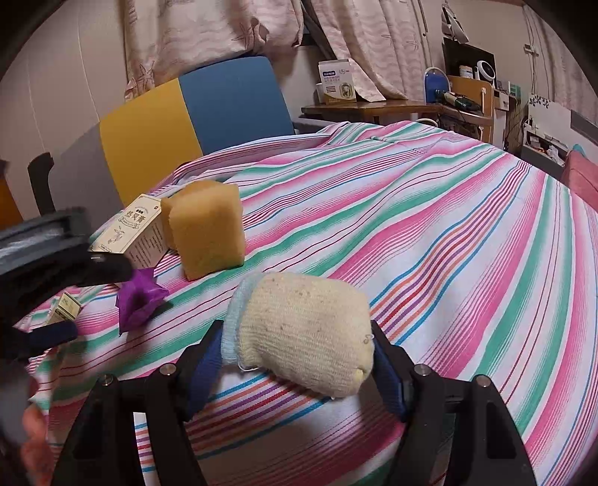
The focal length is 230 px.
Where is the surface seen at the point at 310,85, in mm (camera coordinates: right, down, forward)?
(90, -976, 997)

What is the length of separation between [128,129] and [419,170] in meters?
0.951

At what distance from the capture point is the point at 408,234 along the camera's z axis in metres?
0.172

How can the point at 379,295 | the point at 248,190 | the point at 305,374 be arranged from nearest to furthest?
the point at 305,374, the point at 379,295, the point at 248,190

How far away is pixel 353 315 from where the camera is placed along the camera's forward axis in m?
0.094

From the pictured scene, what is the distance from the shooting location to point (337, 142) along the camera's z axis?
52.5cm

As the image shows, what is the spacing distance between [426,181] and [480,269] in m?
0.142

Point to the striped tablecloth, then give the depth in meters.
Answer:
(429, 232), 0.171 meters

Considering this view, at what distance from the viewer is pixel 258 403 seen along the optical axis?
10.4 centimetres

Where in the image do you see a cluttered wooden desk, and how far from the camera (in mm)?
(392, 108), 688 mm

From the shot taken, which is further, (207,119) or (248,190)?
(207,119)

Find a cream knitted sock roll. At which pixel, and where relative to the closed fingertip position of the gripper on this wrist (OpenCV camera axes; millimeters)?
(302, 332), offset (3, -6, -35)

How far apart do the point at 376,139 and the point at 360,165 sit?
0.161 meters

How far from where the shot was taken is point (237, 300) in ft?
0.371

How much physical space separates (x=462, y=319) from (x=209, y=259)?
0.191 metres

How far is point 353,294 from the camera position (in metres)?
0.104

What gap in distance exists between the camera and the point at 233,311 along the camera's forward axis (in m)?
0.110

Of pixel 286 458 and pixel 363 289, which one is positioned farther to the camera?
pixel 363 289

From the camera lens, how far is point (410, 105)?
2.415 feet

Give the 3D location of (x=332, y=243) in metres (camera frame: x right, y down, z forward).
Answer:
(0.032, -0.014, 0.190)
